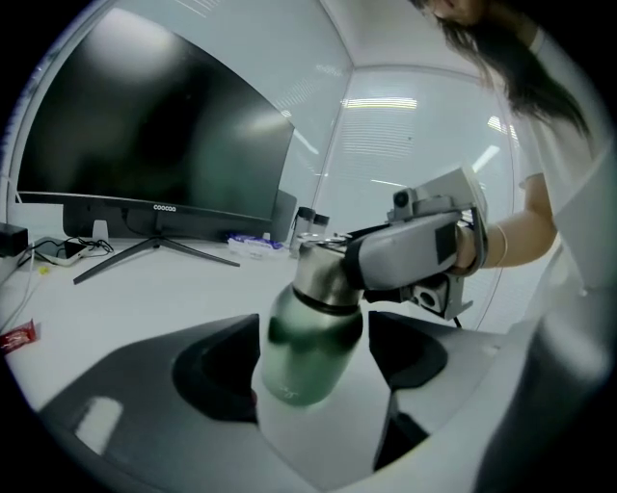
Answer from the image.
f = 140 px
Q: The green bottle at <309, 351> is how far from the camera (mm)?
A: 69 mm
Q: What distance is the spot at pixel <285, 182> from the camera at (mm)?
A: 675 mm
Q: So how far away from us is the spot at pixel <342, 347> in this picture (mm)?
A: 71 mm
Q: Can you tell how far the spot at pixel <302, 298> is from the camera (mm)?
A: 76 mm
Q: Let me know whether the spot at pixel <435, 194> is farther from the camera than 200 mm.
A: no
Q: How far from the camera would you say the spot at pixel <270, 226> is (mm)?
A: 619 mm
